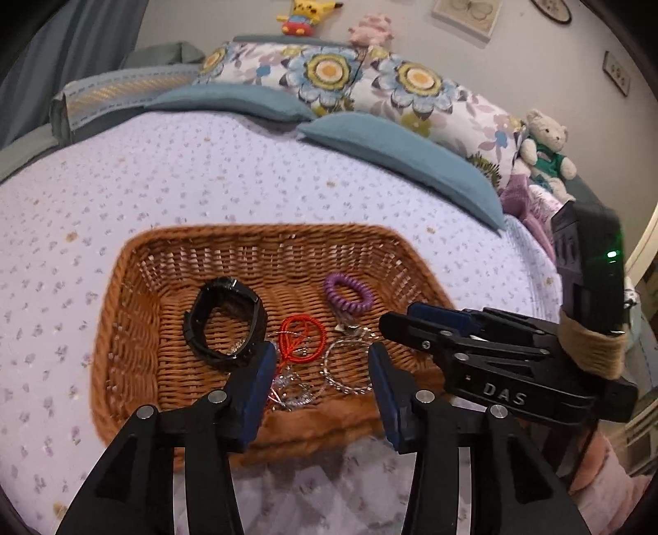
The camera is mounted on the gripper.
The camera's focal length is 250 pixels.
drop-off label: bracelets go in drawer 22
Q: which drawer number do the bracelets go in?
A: They go in drawer 22.
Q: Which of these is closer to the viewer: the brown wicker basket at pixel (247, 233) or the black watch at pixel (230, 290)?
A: The black watch.
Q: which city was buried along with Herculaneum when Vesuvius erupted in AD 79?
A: Pompeii was buried in that eruption.
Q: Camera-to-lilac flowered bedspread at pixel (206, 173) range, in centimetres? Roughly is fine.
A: 42 cm.
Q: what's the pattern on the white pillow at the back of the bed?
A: It has a floral print with big blue-grey flowers with yellow centers.
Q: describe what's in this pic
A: Black grippers are held over a wicker basket of bracelets and a black wristband on a bed with pillows and soft toys.
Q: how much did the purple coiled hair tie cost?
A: Can't tell, the photo doesn't show what it cost.
